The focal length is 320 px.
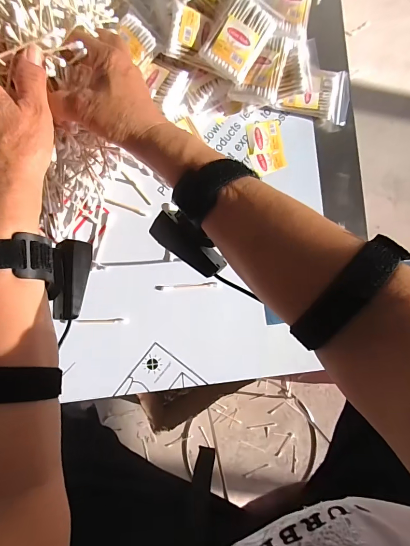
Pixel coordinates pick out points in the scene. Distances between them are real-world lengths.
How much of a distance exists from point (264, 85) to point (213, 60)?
65 millimetres

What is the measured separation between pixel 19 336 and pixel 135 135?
0.556ft

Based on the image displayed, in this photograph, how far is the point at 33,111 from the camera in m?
0.249

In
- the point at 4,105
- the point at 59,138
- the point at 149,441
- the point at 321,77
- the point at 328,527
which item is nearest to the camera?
the point at 328,527

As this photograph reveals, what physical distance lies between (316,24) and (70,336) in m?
0.509

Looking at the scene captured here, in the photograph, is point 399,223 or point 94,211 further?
point 399,223

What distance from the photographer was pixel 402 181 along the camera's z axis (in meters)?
0.906

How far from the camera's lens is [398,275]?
174 mm

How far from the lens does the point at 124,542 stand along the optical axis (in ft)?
1.122

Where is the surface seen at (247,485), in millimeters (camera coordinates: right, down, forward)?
(114, 563, 859)

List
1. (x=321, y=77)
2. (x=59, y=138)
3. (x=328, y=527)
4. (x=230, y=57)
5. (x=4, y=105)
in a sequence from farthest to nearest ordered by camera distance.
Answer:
(x=321, y=77), (x=230, y=57), (x=59, y=138), (x=4, y=105), (x=328, y=527)

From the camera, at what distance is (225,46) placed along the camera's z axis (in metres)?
0.354

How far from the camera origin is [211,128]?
407 mm

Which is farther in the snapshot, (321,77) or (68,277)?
(321,77)

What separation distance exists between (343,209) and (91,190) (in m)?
0.318

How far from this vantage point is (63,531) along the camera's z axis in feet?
0.635

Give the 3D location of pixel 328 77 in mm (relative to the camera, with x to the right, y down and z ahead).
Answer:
(153, -242, 401)

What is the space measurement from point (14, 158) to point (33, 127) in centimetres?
2.9

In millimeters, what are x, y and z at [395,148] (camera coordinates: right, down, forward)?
(521, -340, 884)

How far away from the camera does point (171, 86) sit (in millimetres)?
374

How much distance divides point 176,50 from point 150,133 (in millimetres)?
179

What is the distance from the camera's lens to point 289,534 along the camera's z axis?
19.9 centimetres
